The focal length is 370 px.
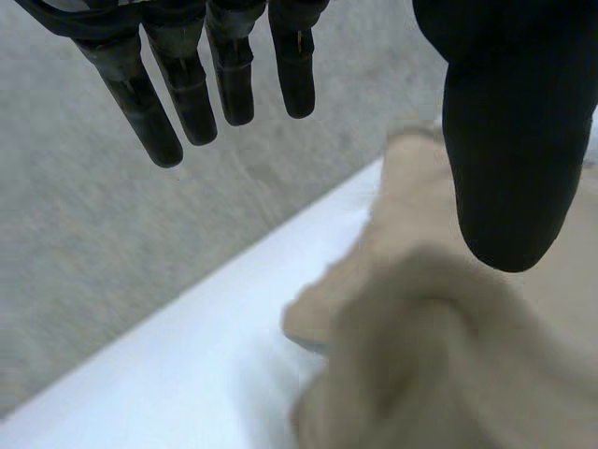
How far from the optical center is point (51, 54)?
525 millimetres

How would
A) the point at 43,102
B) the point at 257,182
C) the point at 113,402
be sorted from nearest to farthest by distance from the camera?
1. the point at 113,402
2. the point at 43,102
3. the point at 257,182

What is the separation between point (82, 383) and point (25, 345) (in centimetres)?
12.3

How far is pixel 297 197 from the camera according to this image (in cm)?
70.0

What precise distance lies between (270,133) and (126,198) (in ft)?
0.88

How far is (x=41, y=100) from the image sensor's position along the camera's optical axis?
527mm

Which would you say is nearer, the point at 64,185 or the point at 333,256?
the point at 333,256

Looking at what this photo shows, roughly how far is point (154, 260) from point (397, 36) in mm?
644

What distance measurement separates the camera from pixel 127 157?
57.9cm

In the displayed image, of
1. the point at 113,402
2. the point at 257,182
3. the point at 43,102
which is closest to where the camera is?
the point at 113,402

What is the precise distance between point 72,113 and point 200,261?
0.30 meters

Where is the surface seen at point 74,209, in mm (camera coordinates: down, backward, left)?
(-29, -558, 346)

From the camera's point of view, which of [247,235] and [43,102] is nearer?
[43,102]

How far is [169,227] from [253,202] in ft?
0.50

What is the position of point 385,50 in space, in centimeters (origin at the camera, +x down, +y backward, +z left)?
(-35.9, -74.0, -17.3)

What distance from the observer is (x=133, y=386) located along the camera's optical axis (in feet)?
1.38

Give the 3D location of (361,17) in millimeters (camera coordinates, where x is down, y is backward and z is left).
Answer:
(-411, -711, -119)

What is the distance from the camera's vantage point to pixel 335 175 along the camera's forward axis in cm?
72.8

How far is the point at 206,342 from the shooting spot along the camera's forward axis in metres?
0.42

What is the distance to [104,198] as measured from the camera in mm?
572

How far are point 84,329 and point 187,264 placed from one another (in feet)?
0.61

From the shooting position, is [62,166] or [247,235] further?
[247,235]

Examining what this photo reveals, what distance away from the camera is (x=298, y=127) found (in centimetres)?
68.6
